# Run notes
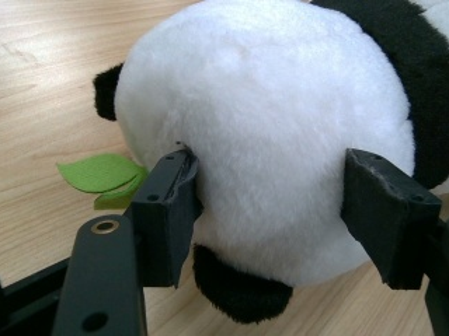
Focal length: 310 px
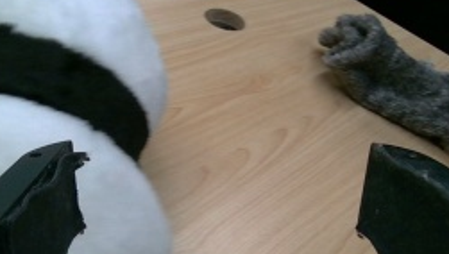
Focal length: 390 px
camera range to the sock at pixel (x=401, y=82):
15.9 in
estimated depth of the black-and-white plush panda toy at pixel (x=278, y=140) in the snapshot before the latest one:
3.4 in
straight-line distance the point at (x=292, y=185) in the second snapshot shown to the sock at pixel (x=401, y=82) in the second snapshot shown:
7.2 in
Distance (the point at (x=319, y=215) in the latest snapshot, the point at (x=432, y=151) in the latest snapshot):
6.4 in
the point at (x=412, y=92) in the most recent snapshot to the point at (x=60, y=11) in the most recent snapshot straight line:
13.7 in
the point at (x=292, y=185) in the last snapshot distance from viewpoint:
11.7 in
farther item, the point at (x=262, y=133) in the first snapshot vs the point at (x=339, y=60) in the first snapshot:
the point at (x=339, y=60) in the first snapshot
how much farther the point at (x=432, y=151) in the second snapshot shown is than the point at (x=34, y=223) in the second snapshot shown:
12.3 in
